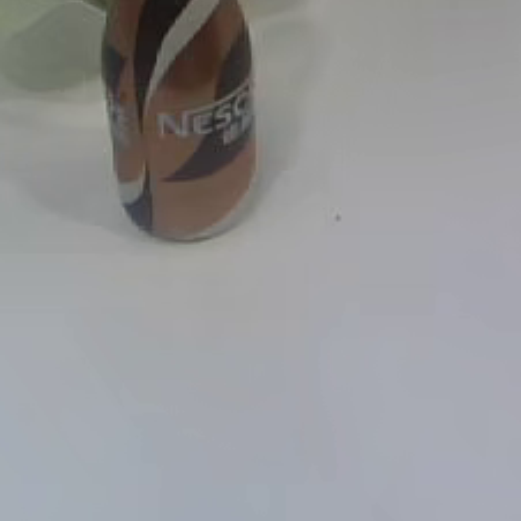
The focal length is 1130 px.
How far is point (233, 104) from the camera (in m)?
0.43
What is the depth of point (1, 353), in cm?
44.7
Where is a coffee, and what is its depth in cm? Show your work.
Position in the image: (183, 88)
Edges: (102, 70), (251, 62)
Apparent span = √((251 - 102)² + (70 - 62)²) = 149 px
Real span ≈ 5.5 cm
Distance = focal length · real span / apparent span = 1130 · 5.5 / 149 = 41.7 cm
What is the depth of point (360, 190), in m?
0.48
